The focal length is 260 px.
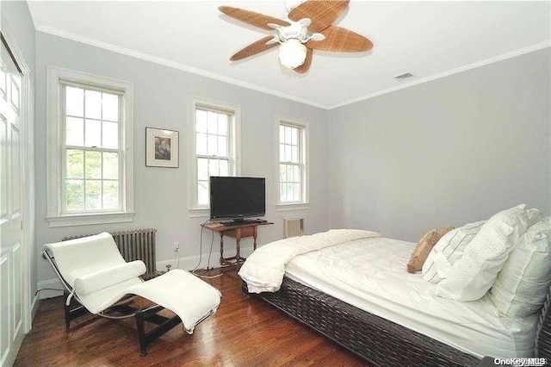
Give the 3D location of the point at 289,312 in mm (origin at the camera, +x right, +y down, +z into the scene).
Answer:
(129, 1168, 2371)

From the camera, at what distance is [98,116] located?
3.17 metres

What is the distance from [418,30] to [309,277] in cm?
279

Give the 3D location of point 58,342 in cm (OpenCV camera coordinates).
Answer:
(-169, 124, 204)

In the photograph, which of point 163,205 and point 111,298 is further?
point 163,205

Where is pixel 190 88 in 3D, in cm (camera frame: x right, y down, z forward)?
(-121, -136, 374)

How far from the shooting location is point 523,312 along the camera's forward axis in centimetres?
135

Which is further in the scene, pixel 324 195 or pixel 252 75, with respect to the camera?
pixel 324 195

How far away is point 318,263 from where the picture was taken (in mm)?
2316

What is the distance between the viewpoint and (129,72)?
3270mm

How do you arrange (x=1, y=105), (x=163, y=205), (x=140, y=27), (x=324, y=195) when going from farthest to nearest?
1. (x=324, y=195)
2. (x=163, y=205)
3. (x=140, y=27)
4. (x=1, y=105)

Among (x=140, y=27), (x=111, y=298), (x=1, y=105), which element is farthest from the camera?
(x=140, y=27)

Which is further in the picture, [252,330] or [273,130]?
[273,130]

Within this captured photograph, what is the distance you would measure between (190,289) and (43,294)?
192 centimetres

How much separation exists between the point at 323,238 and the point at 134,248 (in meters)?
2.26

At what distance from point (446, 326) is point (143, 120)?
365cm

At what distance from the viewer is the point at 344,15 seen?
2510 millimetres

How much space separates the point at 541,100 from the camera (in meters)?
3.00

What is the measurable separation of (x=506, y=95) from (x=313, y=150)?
2953mm

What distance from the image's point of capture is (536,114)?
3.04 m

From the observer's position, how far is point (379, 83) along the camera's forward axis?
13.8 ft

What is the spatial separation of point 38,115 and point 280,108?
3323 millimetres

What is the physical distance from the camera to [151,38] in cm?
297
